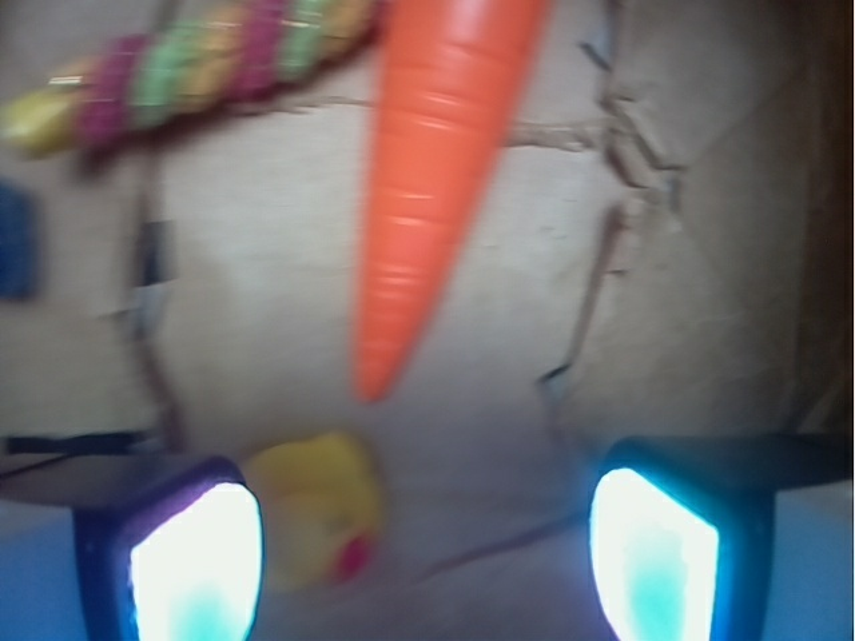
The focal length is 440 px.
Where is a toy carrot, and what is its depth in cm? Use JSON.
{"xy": [434, 175], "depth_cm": 8.0}
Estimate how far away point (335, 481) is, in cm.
9.4
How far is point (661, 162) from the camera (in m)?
0.098
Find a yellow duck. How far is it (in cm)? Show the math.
Position in the image: (314, 508)
Edge pixels: (302, 439), (335, 580)
Apparent span = sqrt((335 - 302)^2 + (580 - 439)^2) = 145 px
True span: about 3.0 cm
Distance from the camera = focal length * true span / apparent span = 440 * 3.0 / 145 = 9.1 cm
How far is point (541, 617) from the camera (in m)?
0.113
